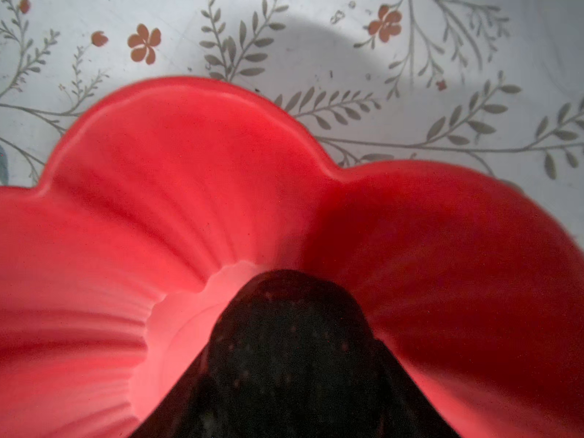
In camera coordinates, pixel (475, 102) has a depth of 0.097 m.
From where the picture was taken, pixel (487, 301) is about 0.073 m away.
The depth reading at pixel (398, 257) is 0.082 m.
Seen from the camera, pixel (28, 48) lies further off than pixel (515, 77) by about 0.029 m.
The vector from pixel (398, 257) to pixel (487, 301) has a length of 0.027 m.
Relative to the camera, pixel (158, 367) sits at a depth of 0.133 m.
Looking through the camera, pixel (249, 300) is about 0.073 m away.
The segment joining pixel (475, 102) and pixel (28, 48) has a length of 0.209 m.
